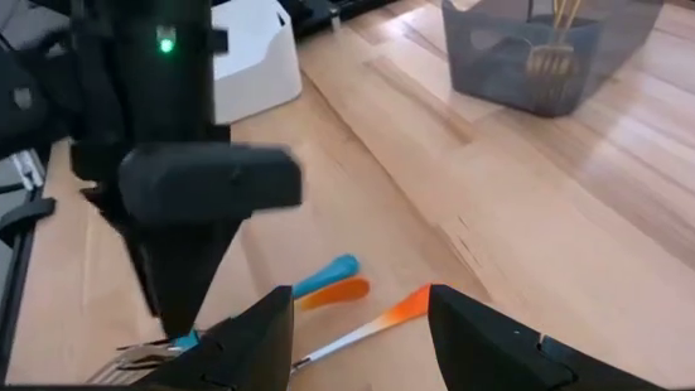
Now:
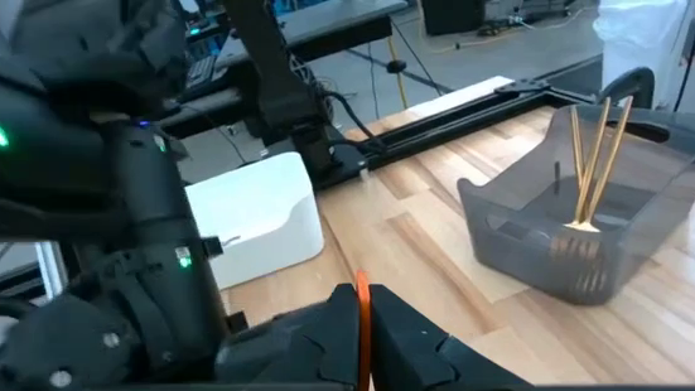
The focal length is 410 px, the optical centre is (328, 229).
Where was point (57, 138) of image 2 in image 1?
moved
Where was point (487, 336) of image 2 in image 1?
[465, 147]
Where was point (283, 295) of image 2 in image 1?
[265, 135]
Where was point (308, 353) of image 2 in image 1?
on the gripper
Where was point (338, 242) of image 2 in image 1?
[316, 86]
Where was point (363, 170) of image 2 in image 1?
[335, 19]
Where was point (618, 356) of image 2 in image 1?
[580, 151]
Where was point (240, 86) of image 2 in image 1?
out of view
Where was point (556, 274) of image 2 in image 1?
[532, 85]
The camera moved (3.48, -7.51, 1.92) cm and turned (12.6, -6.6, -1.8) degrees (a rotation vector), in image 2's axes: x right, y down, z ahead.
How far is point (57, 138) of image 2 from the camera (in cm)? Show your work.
Match in image 1: it moved, so can't triangulate
Estimated depth ≈ 14.2 cm
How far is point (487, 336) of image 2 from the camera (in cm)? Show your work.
Match in image 1: (465, 147)
Lens distortion: small
Corrected for the turn = (465, 147) rotated by (-12.6, 6.6, 1.8) degrees = (518, 242)
Shift in y = 242 - 336 = -94 px
Pixels from centre = 242 - 229 = 13 px
Depth = (focal length · move down - pixels from centre · move ahead) / shift = (410 · (-7.51) - 13 · 1.92) / (-94) = (-3079.1 - 24.96) / (-94) = -3104.06 / (-94) = 33.0 cm
